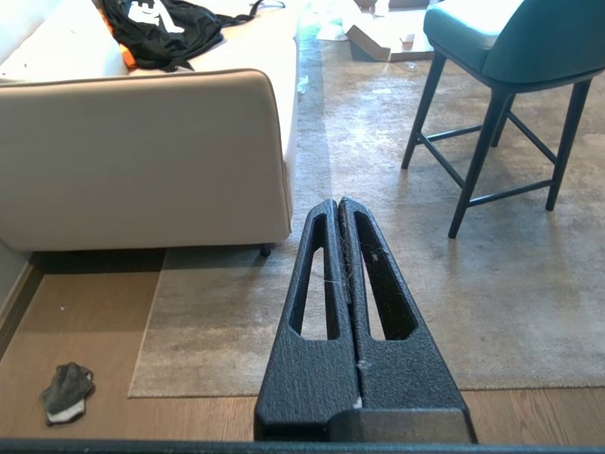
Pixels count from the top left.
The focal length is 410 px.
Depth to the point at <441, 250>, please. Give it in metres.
1.31 m.
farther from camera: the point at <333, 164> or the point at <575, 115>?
The point at <333, 164>.
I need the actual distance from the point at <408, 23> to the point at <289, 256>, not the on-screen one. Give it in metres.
1.76 m.
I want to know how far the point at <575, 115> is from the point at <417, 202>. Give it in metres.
0.53 m.
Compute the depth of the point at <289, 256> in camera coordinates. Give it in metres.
1.31 m.
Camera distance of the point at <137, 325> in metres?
1.20 m.
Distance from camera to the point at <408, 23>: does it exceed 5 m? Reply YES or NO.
NO.
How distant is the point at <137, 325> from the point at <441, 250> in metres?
0.97 m.
